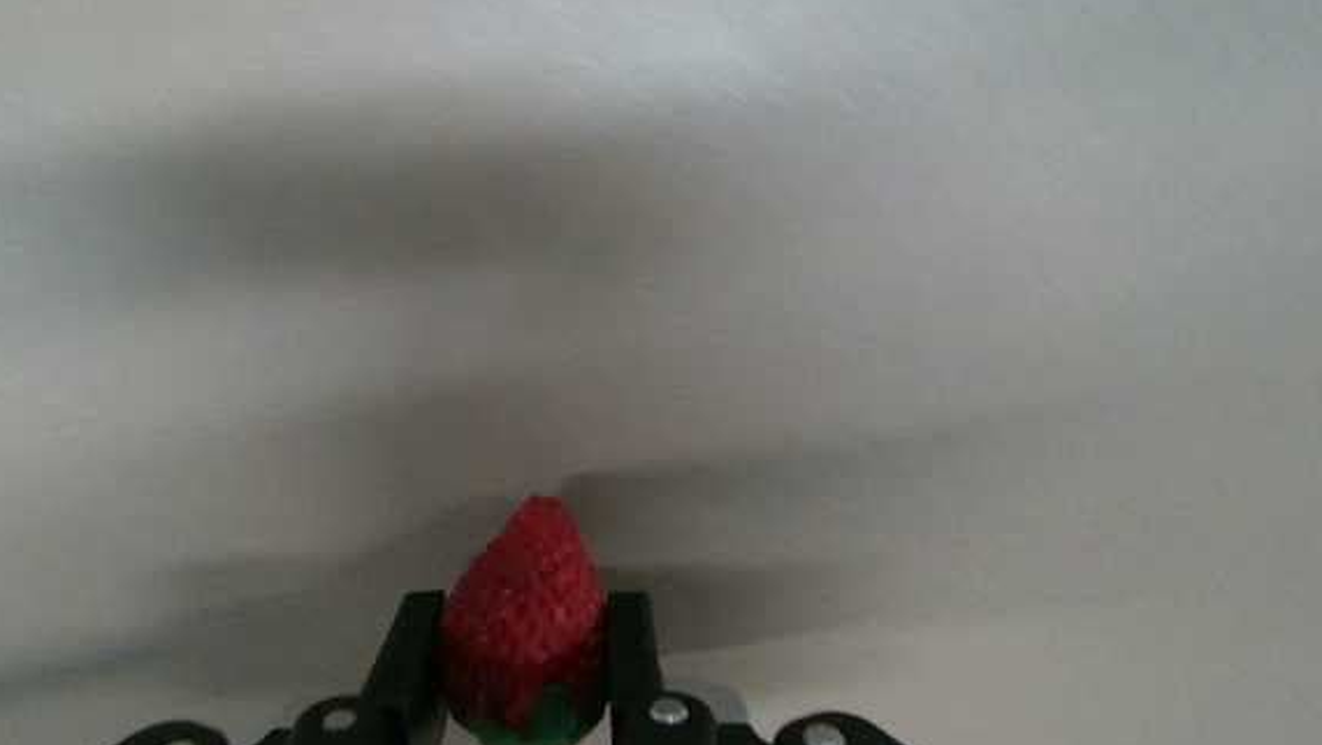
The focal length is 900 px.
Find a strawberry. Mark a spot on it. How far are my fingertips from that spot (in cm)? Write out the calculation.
Where the fingertips would meet: pixel (526, 641), depth ~ 16.4 cm
Strawberry: pixel (525, 611), depth ~ 14.2 cm
Ahead = object depth - fingertip depth = 14.2 - 16.4 = -2.2 cm
Right of the fingertips ~ 0.1 cm
Down from the fingertips ~ -1.3 cm
Straight-line distance = sqrt(ahead**2 + right**2 + down**2) = sqrt((-2.2)**2 + 0.1**2 + (-1.3)**2) = 2.6 cm
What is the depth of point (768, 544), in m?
0.161
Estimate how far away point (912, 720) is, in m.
0.168
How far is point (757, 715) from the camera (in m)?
0.169
